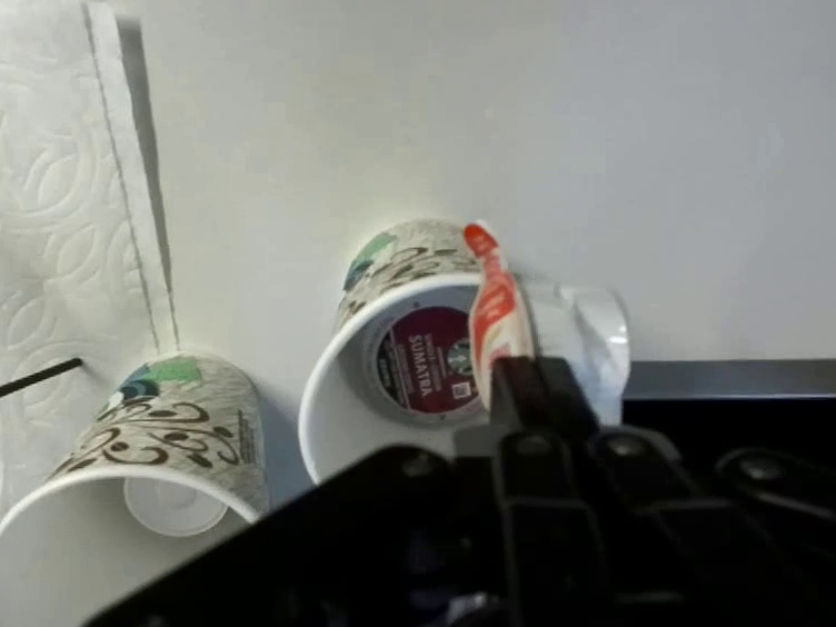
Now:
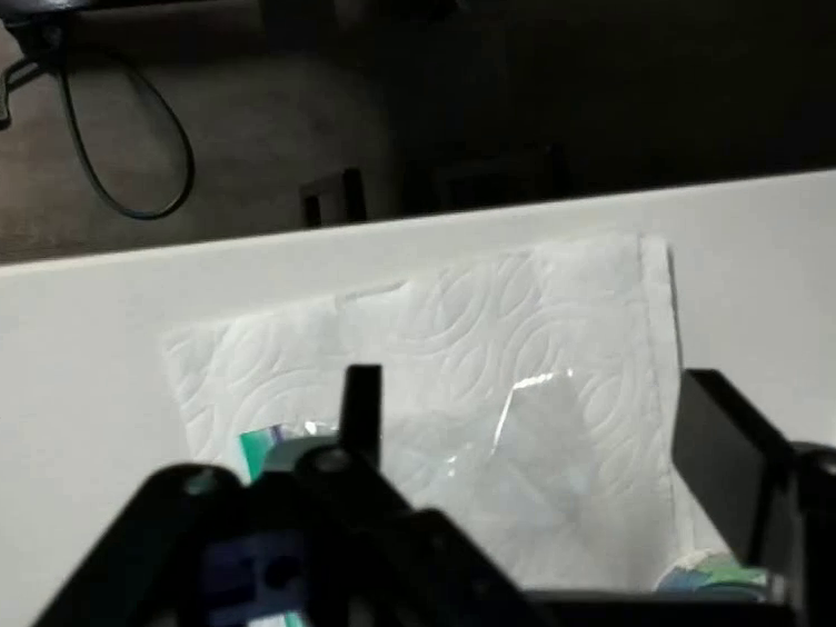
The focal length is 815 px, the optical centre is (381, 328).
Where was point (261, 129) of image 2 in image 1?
out of view
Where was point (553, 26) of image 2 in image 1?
out of view
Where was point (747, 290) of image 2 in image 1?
[233, 84]
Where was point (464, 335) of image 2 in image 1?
out of view
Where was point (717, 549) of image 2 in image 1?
[197, 354]
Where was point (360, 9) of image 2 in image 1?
out of view
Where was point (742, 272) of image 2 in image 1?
[226, 63]
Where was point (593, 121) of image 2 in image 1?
out of view
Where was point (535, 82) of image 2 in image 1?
out of view
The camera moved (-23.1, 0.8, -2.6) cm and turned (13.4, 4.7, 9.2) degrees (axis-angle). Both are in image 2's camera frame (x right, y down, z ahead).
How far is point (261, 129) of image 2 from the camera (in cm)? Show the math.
Match in image 1: out of view, so can't triangulate
Depth by eye ≈ 112.4 cm
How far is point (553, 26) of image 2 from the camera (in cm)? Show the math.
Match in image 1: out of view, so can't triangulate
Depth by eye ≈ 116.9 cm
